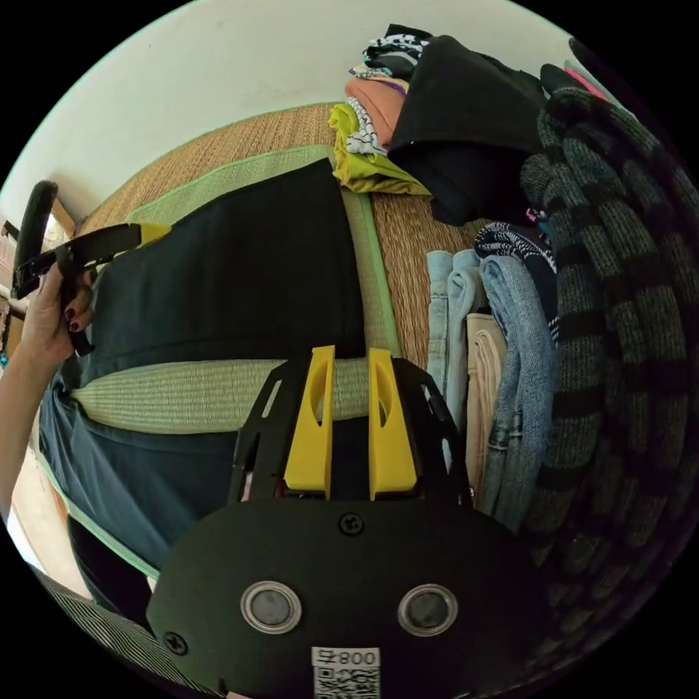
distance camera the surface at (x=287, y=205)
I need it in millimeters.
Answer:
254
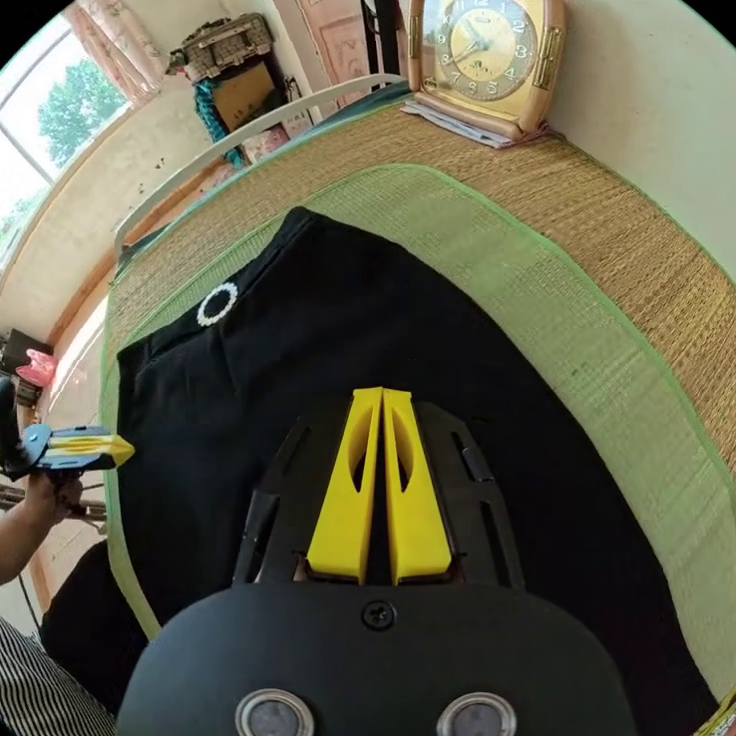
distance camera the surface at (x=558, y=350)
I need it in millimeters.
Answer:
249
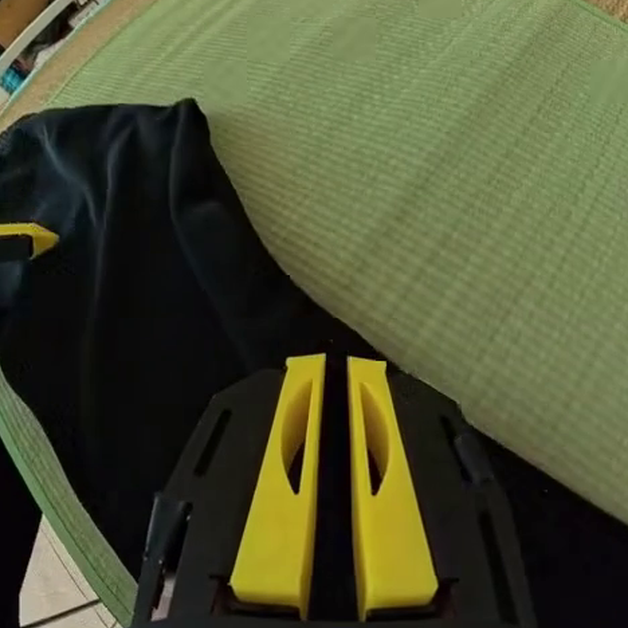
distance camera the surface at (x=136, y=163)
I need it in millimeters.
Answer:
346
